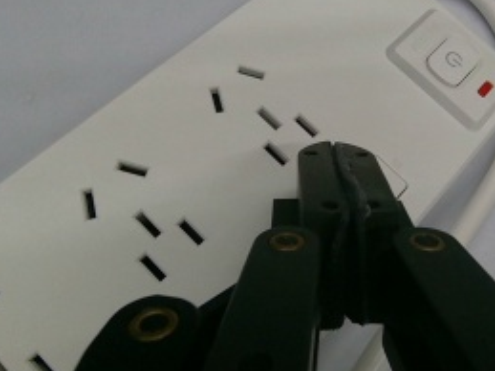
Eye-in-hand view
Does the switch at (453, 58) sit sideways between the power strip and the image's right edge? yes
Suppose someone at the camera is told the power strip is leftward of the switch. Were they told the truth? yes
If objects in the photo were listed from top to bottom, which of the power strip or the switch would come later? the power strip
